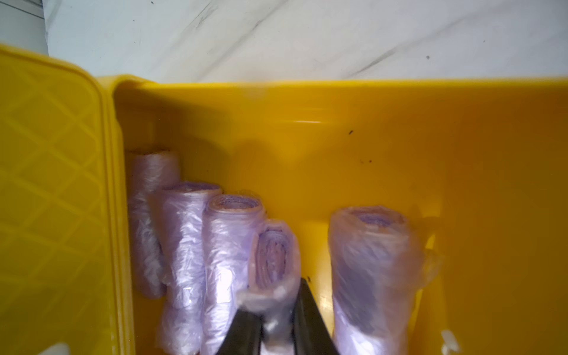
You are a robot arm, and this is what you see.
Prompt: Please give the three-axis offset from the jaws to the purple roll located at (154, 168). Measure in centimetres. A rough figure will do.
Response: 7 centimeters left, 4 centimeters up, 4 centimeters forward

